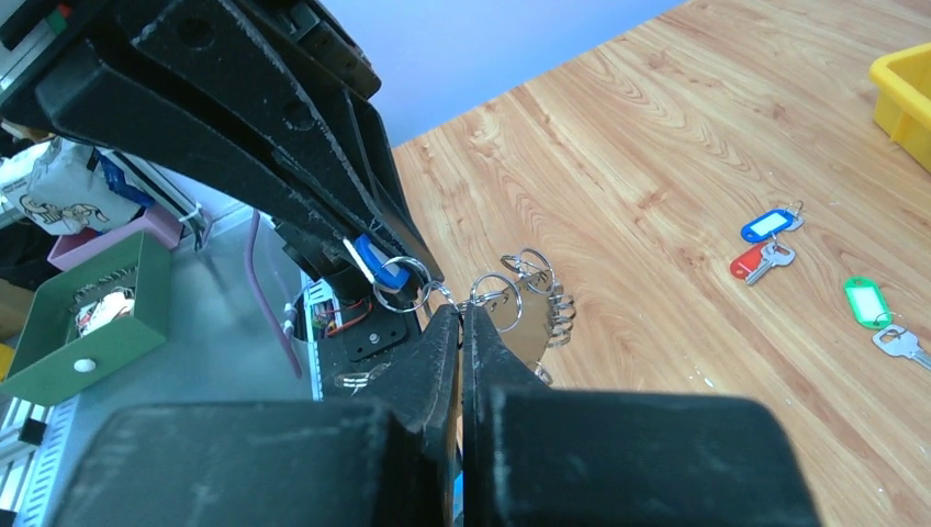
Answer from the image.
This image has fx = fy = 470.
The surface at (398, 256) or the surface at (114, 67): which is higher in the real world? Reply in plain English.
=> Of the surface at (398, 256) and the surface at (114, 67), the surface at (114, 67) is higher.
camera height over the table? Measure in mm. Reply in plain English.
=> The lens's height over the table is 400 mm.
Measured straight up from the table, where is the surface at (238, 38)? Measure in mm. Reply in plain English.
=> Relative to the table, the height of the surface at (238, 38) is 367 mm.
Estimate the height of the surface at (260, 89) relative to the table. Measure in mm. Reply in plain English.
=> Measured up from the table, the surface at (260, 89) is at 353 mm.
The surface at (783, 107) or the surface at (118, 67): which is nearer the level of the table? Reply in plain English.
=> The one that's lower is the surface at (783, 107).
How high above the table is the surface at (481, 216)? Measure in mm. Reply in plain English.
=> Measured up from the table, the surface at (481, 216) is at 0 mm.
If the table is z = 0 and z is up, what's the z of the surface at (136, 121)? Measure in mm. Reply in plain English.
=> Measured up from the table, the surface at (136, 121) is at 361 mm.
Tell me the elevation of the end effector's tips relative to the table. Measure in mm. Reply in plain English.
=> The fingertips are 282 mm off the table.
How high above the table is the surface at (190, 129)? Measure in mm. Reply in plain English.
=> The surface at (190, 129) is 353 mm above the table.
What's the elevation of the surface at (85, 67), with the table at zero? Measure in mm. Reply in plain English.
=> Relative to the table, the height of the surface at (85, 67) is 376 mm.
